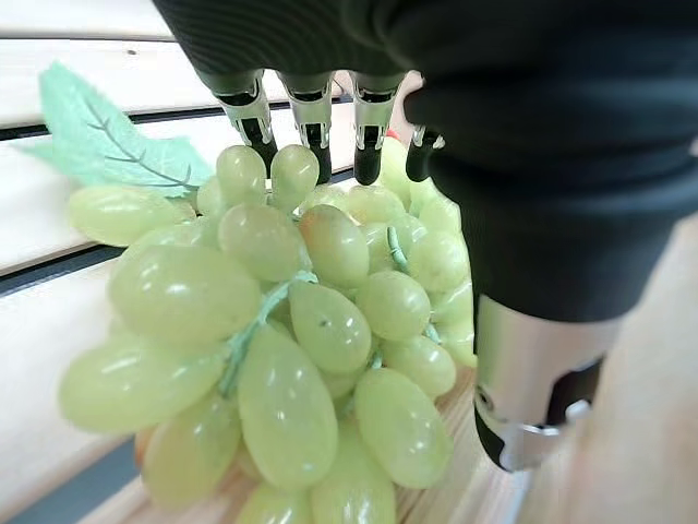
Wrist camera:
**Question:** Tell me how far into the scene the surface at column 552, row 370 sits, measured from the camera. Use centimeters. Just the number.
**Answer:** 6.9

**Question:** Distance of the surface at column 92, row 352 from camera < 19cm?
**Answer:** yes

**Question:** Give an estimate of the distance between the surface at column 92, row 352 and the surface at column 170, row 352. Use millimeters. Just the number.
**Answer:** 19

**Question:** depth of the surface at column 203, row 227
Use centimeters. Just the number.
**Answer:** 11.5

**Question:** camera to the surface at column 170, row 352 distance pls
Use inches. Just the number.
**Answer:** 3.7

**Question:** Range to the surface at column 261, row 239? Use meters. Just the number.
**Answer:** 0.103

